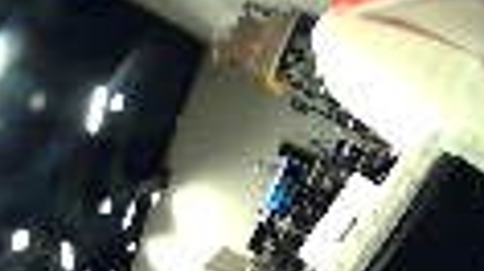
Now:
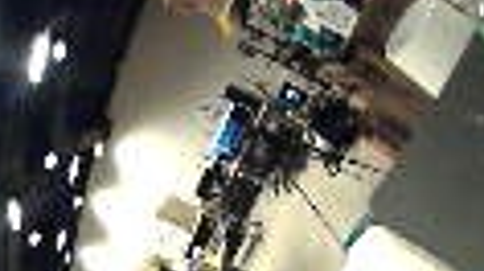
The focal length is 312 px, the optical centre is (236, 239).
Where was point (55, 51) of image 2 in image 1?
[114, 100]
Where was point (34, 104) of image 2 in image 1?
[92, 148]
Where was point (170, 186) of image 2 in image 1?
[225, 240]
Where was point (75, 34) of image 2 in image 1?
[137, 86]
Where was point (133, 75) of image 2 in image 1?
[194, 131]
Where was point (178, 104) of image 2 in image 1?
[234, 158]
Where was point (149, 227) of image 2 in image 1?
out of view
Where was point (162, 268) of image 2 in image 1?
out of view
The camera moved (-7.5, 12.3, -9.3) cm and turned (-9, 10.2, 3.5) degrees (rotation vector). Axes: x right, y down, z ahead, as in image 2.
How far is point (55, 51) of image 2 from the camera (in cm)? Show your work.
In image 1: (114, 100)
Lens distortion: too large to triangulate
Estimated depth ≈ 349.2 cm
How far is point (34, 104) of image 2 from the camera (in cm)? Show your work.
In image 1: (92, 148)
Lens distortion: too large to triangulate
Estimated depth ≈ 368.0 cm
